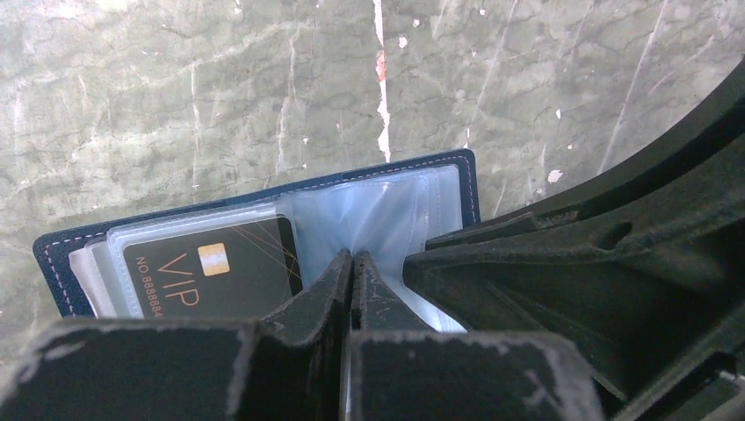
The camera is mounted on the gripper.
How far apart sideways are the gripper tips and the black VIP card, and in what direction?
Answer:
47 mm to the left.
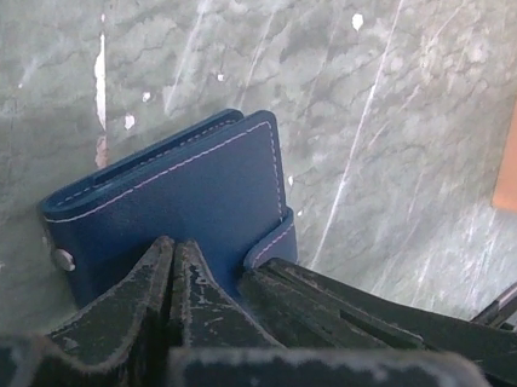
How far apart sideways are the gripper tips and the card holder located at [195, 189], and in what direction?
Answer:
6 mm to the right.
